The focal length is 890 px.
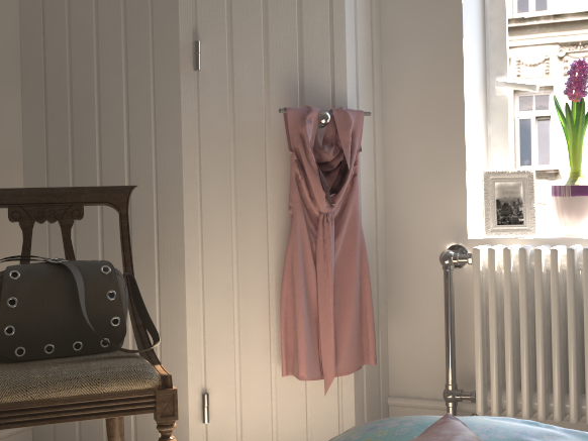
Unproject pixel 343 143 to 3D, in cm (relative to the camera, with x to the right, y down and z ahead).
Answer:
(15, -23, 271)

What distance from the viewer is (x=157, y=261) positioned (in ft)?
8.77

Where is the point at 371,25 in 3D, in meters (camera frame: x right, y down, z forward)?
(0.26, -0.65, 2.94)

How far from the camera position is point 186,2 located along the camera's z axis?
260 centimetres

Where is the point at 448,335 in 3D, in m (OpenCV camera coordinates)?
(0.49, 0.37, 2.82)

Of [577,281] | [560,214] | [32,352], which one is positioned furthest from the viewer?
[560,214]

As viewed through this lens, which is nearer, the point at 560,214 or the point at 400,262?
the point at 560,214

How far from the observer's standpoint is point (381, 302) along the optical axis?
298 cm

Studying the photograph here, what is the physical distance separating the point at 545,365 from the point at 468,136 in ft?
2.56

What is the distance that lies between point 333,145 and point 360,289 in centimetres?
45

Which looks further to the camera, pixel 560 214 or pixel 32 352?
pixel 560 214

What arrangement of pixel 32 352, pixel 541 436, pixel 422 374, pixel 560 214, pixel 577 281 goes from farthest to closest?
pixel 422 374
pixel 560 214
pixel 577 281
pixel 32 352
pixel 541 436

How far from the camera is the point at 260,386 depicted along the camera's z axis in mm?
2697

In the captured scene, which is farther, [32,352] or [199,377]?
[199,377]

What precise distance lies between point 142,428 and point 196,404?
0.20 metres

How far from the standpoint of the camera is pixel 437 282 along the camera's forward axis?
2.94m

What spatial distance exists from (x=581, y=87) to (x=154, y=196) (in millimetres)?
1373

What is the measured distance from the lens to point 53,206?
2457 mm

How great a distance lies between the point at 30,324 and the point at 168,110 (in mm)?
802

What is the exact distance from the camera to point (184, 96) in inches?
103

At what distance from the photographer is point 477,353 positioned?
107 inches

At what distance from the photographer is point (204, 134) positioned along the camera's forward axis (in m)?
2.63

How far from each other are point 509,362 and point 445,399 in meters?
0.27
